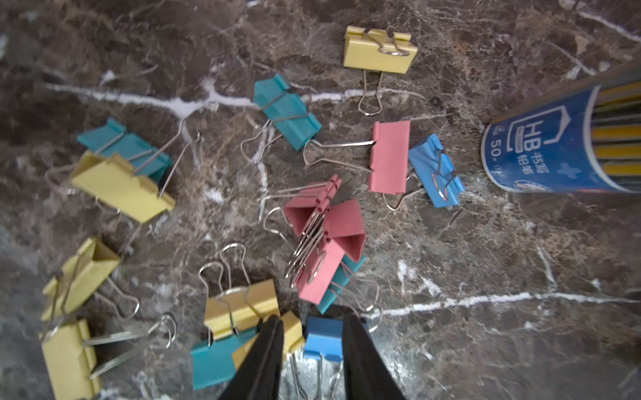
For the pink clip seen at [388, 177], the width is 0.026 m.
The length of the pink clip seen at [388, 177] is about 0.051 m.
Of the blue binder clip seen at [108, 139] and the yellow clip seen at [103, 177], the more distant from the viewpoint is the blue binder clip.
